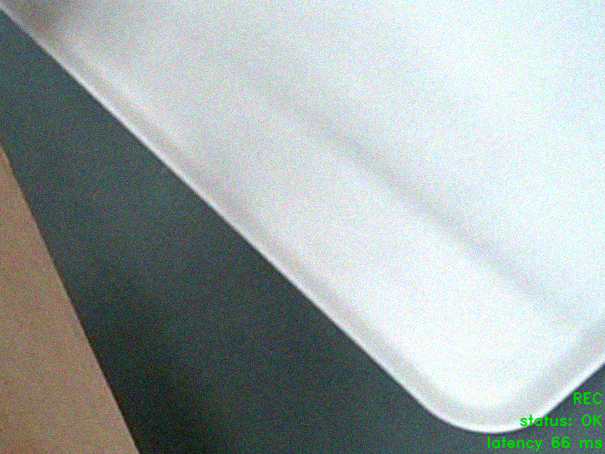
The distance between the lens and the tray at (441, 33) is 33.0 cm.
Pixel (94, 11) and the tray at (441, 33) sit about 17.0 cm from each other.
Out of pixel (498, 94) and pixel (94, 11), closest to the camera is pixel (498, 94).
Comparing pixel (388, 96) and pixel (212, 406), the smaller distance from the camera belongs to pixel (388, 96).
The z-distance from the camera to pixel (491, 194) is 33.6 cm.
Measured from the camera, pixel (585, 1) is 31.2 cm away.
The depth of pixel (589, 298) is 33.2 cm.
